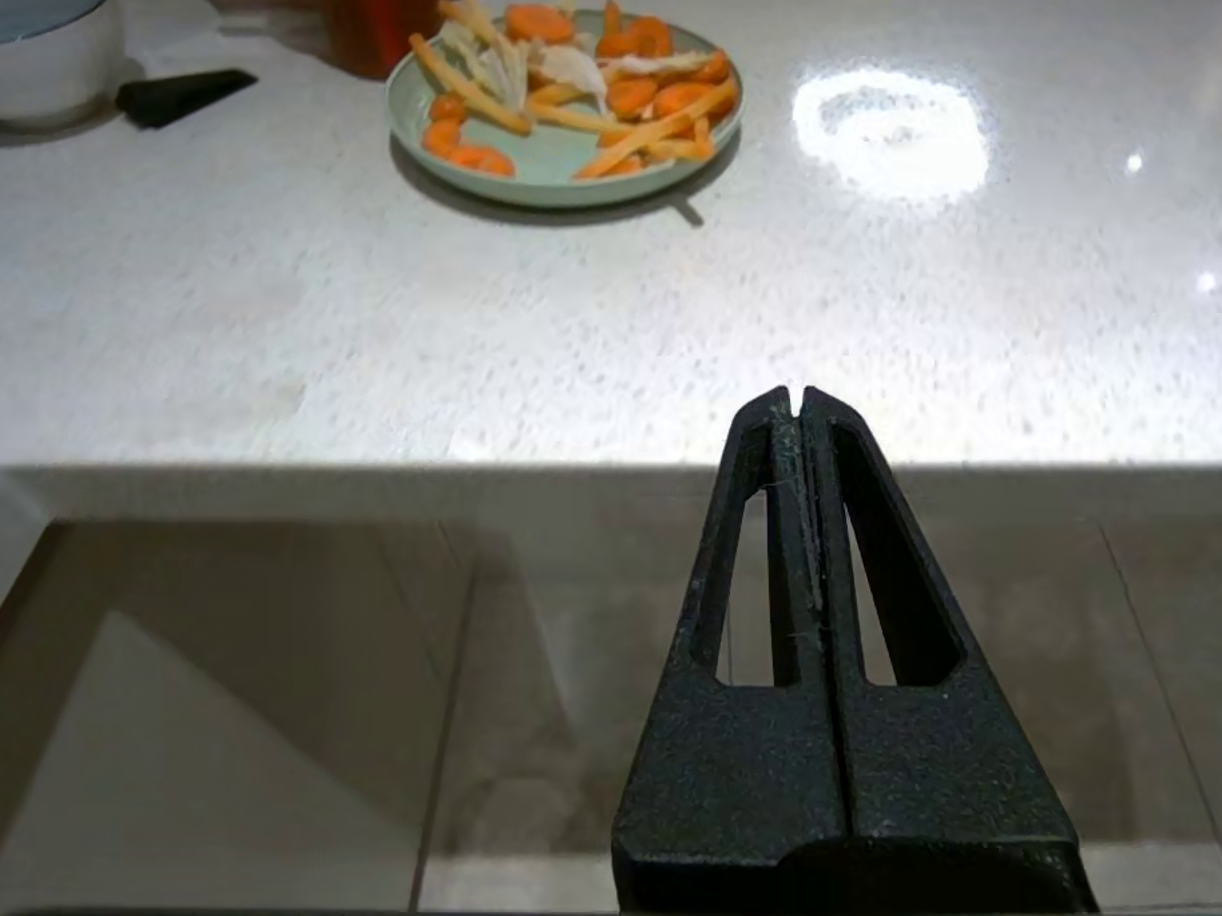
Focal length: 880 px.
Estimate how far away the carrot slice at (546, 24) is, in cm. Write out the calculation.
Physical size ≈ 3.8 cm
Endpoints: (506, 24), (572, 24)
Size in the image = 572 - 506 = 66 px
Distance = focal length * physical size / size in the image = 880 * 3.8 / 66 = 50.7 cm
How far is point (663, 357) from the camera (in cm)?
38.1
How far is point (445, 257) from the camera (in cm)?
42.0
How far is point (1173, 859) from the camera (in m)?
1.077
